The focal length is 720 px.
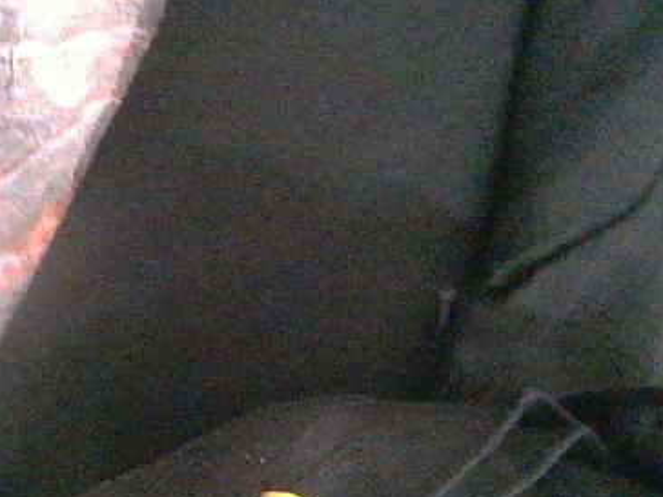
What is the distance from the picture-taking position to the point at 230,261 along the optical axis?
14.7 cm

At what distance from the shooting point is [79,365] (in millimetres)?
136

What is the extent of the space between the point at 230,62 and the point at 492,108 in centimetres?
6.5

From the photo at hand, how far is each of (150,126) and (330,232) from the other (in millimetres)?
46

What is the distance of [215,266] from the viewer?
14.6 centimetres

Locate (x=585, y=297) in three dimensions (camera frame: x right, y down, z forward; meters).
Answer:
(0.060, 0.012, 0.182)

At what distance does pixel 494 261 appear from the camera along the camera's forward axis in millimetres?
173

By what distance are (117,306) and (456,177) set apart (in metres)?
0.082

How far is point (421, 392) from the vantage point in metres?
0.175

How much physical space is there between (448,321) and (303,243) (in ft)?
0.143

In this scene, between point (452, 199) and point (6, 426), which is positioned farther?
point (452, 199)

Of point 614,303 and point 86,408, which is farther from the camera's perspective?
point 614,303

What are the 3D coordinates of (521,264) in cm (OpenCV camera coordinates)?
(4.3, 0.4, 17.3)

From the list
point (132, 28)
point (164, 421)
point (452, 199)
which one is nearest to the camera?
point (132, 28)

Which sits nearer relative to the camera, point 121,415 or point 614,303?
point 121,415

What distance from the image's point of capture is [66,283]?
0.131 m

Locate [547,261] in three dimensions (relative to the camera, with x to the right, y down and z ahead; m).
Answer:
(0.049, 0.003, 0.174)

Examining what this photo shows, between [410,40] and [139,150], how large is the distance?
6.3 centimetres

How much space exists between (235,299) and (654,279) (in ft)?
0.368

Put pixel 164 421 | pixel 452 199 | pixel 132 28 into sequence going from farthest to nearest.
pixel 452 199, pixel 164 421, pixel 132 28

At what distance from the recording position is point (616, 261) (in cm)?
18.3

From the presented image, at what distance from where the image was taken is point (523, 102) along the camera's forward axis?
17.0 cm

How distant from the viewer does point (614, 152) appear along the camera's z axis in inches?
6.62
